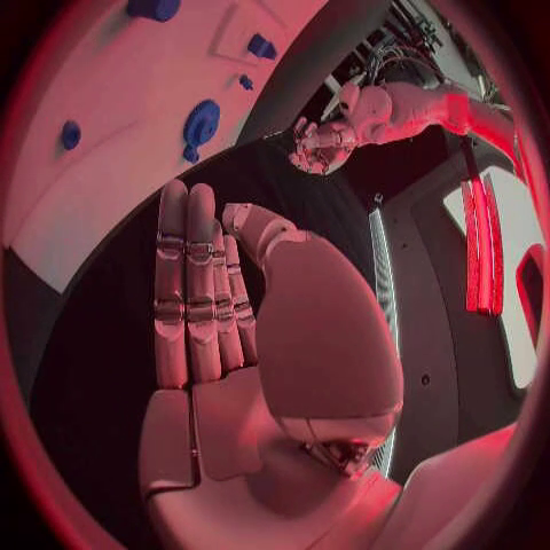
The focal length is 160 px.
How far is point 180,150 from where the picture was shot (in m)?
0.169

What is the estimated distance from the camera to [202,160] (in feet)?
0.798

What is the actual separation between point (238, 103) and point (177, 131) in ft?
0.404

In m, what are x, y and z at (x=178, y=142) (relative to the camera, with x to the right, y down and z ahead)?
(-0.121, -0.140, 0.153)

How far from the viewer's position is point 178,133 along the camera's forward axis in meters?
0.141

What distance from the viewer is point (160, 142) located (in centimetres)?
12.7

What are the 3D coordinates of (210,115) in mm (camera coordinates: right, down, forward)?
(-77, -165, 150)

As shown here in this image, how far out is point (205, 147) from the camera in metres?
0.219

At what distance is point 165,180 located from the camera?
183 millimetres

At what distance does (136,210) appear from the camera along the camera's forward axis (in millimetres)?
159

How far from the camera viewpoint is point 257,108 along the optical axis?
10.08 inches

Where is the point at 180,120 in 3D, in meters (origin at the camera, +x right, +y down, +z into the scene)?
(-0.105, -0.146, 0.129)

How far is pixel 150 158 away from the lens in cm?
12.9
